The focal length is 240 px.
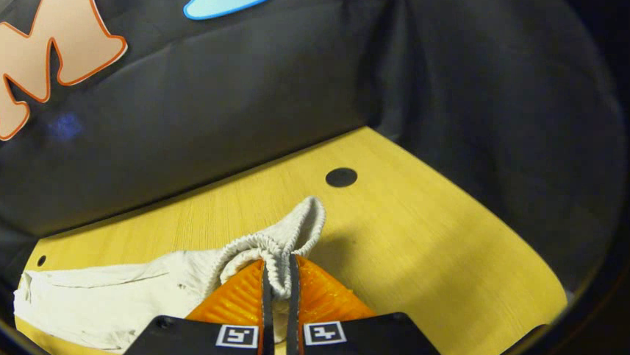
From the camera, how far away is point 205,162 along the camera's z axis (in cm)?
40.6

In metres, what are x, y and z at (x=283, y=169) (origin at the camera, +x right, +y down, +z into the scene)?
(-0.060, -0.018, 0.447)

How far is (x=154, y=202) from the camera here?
0.414 m

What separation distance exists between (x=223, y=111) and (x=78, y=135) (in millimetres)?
281

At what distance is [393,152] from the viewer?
0.427 metres

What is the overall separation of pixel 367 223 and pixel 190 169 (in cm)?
33.0

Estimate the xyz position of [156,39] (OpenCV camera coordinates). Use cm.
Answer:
(-21.4, -21.9, 22.0)

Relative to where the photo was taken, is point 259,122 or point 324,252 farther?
point 259,122

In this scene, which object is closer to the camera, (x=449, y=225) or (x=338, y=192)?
(x=449, y=225)

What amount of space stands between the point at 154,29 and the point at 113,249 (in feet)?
1.451

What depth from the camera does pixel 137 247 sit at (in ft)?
1.026

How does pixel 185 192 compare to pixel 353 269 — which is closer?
pixel 353 269

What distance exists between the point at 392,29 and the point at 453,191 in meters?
0.372

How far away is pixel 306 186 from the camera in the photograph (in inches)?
15.55

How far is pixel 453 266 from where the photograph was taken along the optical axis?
224 mm

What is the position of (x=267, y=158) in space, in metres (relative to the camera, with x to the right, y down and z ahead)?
(-0.095, -0.042, 0.465)

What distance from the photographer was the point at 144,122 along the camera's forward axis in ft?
0.987

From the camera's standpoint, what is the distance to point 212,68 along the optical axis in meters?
0.296

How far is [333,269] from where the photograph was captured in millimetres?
259

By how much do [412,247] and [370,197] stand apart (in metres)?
0.112

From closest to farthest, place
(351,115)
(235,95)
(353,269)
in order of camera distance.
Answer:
(353,269), (235,95), (351,115)

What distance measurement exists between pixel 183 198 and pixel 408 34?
609 mm

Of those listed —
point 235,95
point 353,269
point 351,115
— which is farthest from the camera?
point 351,115
